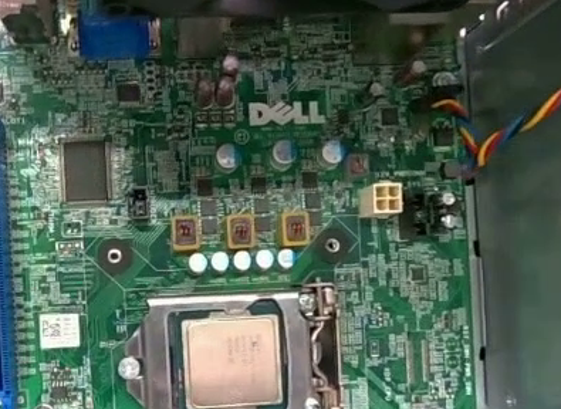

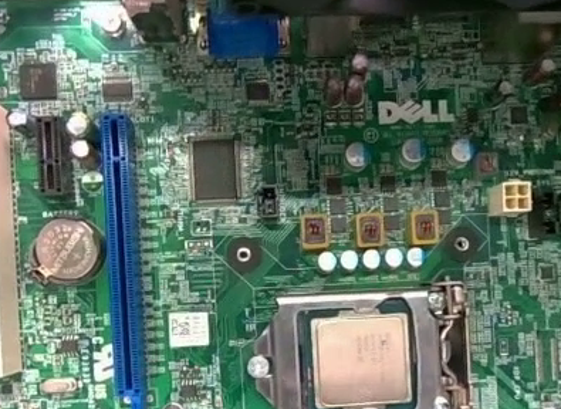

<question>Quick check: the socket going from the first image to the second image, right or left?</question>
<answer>Right</answer>
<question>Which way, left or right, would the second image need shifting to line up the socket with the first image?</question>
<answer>Left</answer>
